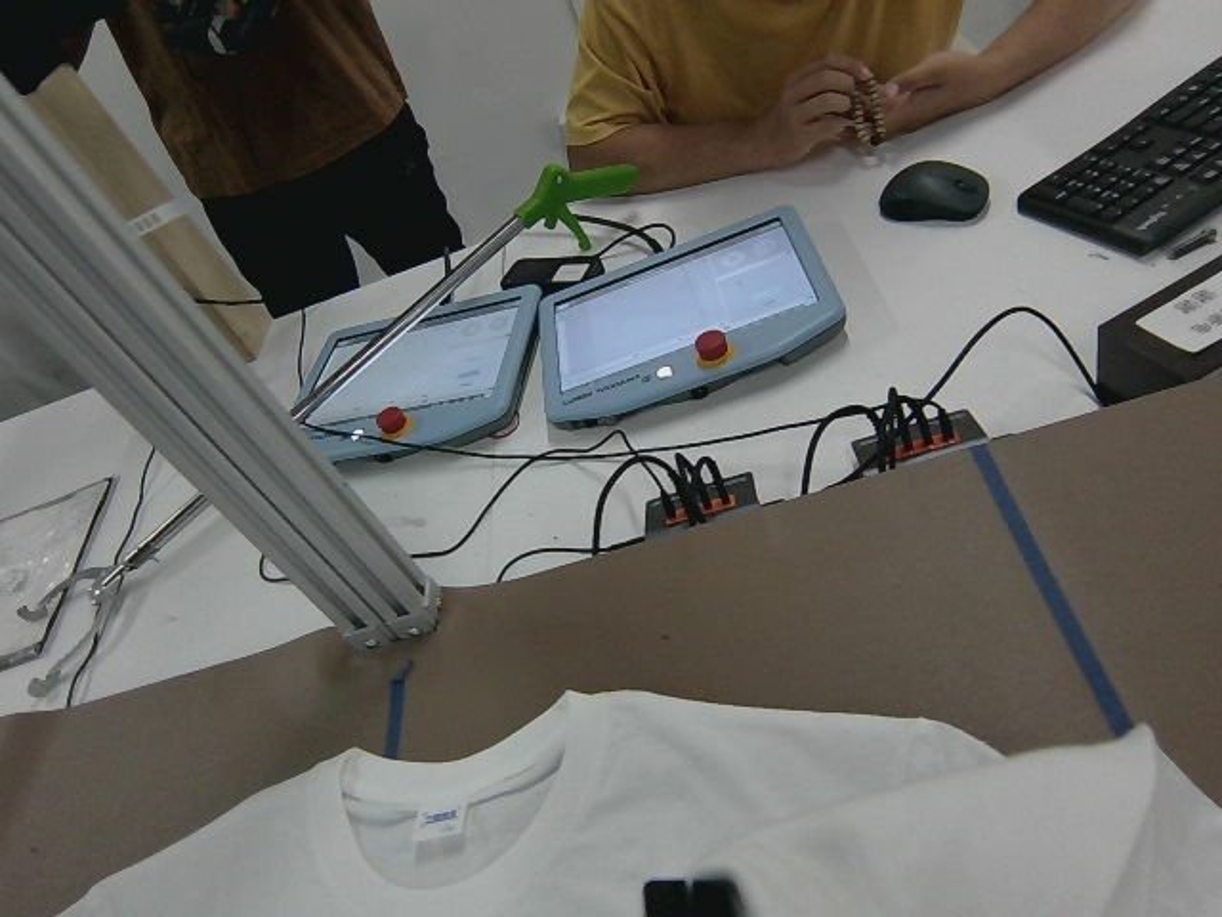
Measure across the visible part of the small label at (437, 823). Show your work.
Physical span ≈ 2.9 cm
Opposite edges: (415, 826), (463, 821)
Span in pixels = sqrt((463 - 415)^2 + (826 - 821)^2) = 48 px
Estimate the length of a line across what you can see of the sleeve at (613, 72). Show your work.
Physical span ≈ 10.0 cm
Opposite edges: (575, 72), (655, 72)
Span in pixels = 655 - 575 = 80 px
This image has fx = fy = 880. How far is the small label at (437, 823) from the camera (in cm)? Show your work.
Distance = focal length * physical span / span in pixels = 880 * 2.9 / 48 = 53.2 cm
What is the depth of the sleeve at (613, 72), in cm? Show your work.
Distance = focal length * physical span / span in pixels = 880 * 10.0 / 80 = 110.0 cm
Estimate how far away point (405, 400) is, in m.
0.95
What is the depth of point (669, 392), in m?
0.81
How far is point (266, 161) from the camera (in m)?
1.37
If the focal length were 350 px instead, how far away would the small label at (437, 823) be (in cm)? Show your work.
Distance = focal length * physical span / span in pixels = 350 * 2.9 / 48 = 21.1 cm
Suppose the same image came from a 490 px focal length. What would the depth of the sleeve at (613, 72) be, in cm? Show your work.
Distance = focal length * physical span / span in pixels = 490 * 10.0 / 80 = 61.2 cm
